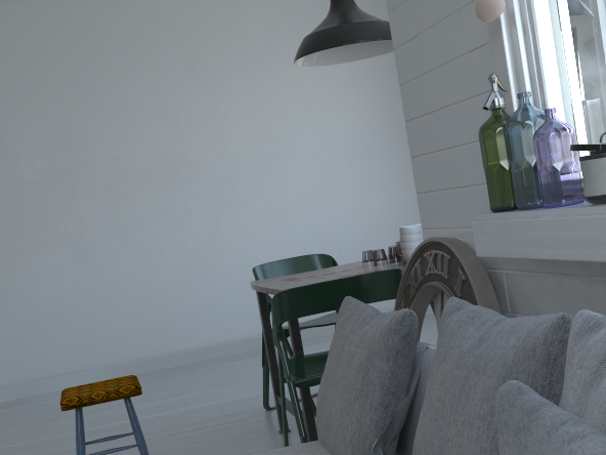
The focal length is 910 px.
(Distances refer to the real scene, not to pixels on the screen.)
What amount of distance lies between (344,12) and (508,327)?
3237mm

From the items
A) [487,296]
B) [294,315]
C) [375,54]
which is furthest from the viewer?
[375,54]

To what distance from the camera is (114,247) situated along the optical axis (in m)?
8.59

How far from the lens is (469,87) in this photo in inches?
122

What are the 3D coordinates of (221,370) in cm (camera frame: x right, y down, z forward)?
(-72, 127, 803)

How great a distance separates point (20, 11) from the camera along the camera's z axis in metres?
8.42

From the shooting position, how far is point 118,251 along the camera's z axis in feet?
28.2

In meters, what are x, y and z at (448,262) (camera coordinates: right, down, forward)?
(0.54, 0.13, 3.34)

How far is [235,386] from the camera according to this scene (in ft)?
23.5

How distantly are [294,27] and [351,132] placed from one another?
118 centimetres

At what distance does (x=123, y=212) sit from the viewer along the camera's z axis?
861 cm

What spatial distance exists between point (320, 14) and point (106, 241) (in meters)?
3.06

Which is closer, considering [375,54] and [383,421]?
[383,421]

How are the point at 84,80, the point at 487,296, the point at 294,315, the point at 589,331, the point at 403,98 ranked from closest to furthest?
the point at 589,331, the point at 487,296, the point at 403,98, the point at 294,315, the point at 84,80

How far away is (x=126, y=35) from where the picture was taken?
865 centimetres

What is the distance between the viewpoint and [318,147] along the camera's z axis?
9081 millimetres

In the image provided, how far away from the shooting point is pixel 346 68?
9.16 metres

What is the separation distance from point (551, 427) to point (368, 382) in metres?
1.07

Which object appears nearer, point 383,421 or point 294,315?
point 383,421

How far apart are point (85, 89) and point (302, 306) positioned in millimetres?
5212

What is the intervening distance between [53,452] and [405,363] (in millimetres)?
3994

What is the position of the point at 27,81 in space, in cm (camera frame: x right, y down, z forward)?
(-254, -134, 842)

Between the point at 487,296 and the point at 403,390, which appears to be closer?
the point at 403,390
